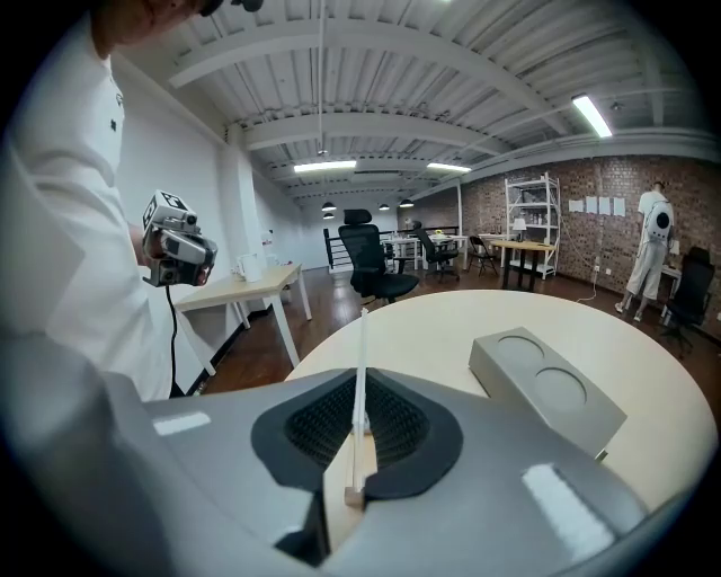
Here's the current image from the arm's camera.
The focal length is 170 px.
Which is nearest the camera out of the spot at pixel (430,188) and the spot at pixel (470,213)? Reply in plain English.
Between the spot at pixel (430,188) and the spot at pixel (470,213), the one more in the foreground is the spot at pixel (470,213).
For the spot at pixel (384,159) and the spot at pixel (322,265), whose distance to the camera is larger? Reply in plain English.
Of the spot at pixel (384,159) and the spot at pixel (322,265), the one farther from the camera is the spot at pixel (322,265).
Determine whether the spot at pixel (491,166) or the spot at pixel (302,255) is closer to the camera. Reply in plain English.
Comparing the spot at pixel (491,166) with the spot at pixel (302,255), the nearer to the camera is the spot at pixel (491,166).
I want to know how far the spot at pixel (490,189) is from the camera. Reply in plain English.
Measured from the camera, the spot at pixel (490,189) is 3.55 metres away.
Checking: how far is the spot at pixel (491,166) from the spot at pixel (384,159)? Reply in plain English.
A string stretched from the spot at pixel (491,166) to the spot at pixel (384,159) would measure 2.86 metres.
